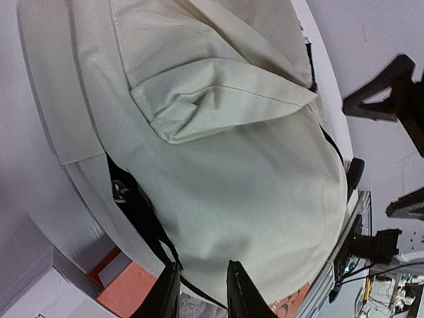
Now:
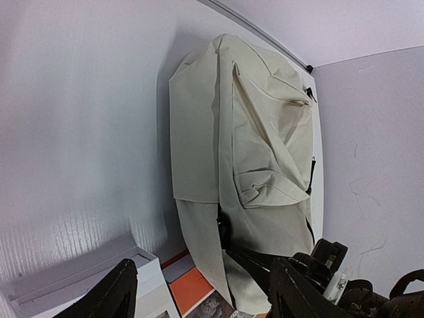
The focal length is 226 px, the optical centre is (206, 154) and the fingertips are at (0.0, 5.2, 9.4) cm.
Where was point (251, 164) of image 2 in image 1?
[166, 60]
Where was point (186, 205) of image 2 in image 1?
[79, 170]
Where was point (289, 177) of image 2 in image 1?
[264, 66]
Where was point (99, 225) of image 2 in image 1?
out of view
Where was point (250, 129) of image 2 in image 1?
[159, 8]
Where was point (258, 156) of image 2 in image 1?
[181, 43]
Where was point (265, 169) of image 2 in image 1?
[200, 59]
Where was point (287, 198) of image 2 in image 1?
[273, 103]
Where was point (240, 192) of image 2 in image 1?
[153, 116]
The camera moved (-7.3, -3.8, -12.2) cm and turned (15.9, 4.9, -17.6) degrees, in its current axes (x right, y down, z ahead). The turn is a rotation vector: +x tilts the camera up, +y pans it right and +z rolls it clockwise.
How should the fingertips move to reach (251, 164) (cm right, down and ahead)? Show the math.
Same point in image 1: (166, 60)
Lens distortion: small
Corrected for the turn = (166, 60) rotated by (-15.9, -4.9, 17.6) degrees = (169, 116)
Disparity in x = 169 - 251 = -82 px
Pixels from centre = 169 - 206 = -37 px
Depth = (focal length × move right - pixels from centre × move ahead) / disparity = (226 × (-7.3) - (-37) × (-12.2)) / (-82) = (-1649.8 - 451.4) / (-82) = -2101.2 / (-82) = 25.6 cm
Right of the camera = (x - centre x) × depth / focal length = (251 - 206) × 25.6 / 226 = 5.1 cm
Down from the camera = (y - centre y) × depth / focal length = (164 - 154) × 25.6 / 226 = 1.1 cm
Offset = (right, down, depth) - fingertips = (5.1, 1.1, 25.6) - (0.0, 5.2, 9.4) = (5.1, -4.1, 16.2) cm
Between the fingers? no
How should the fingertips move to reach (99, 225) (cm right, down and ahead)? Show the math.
Same point in image 1: out of view, so can't triangulate
Estimated depth ≈ 20.3 cm
Right of the camera ≈ -10.8 cm
Down from the camera ≈ 7.1 cm
Offset = (right, down, depth) - fingertips = (-10.8, 7.1, 20.3) - (0.0, 5.2, 9.4) = (-10.8, 1.9, 10.9) cm
Between the fingers? no
